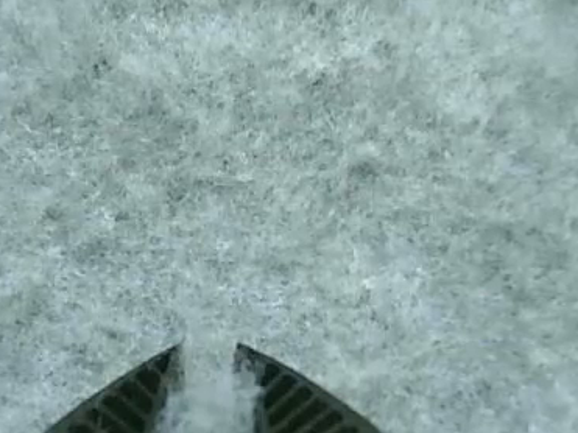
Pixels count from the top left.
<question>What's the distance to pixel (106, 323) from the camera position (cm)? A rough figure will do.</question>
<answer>Approximately 13 cm.</answer>
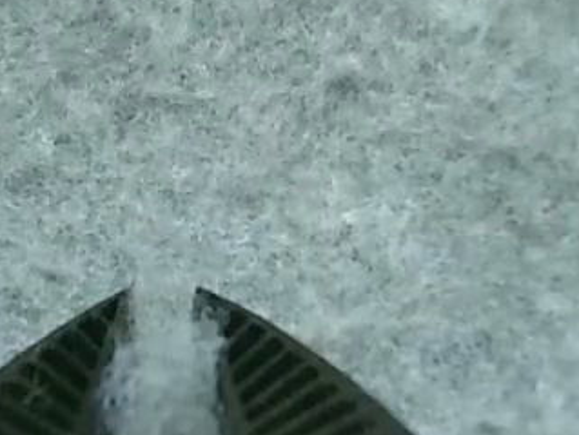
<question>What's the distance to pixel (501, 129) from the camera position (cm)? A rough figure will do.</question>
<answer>Approximately 13 cm.</answer>
